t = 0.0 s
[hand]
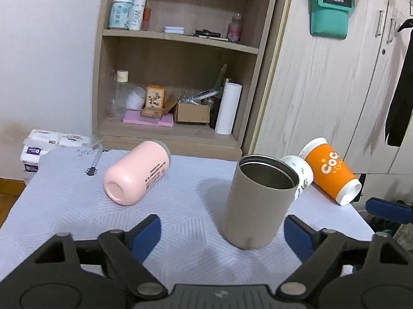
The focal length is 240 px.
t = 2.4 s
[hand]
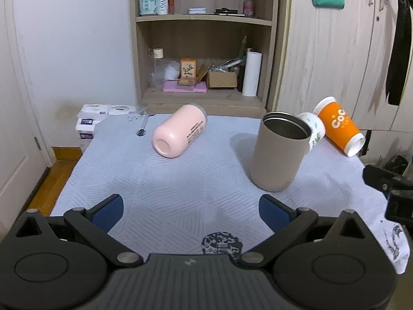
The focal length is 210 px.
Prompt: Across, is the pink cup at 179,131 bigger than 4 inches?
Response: No.

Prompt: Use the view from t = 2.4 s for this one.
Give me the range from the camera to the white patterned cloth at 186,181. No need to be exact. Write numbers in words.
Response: Thirteen inches.

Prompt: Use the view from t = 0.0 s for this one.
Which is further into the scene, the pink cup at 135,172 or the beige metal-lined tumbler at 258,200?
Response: The pink cup.

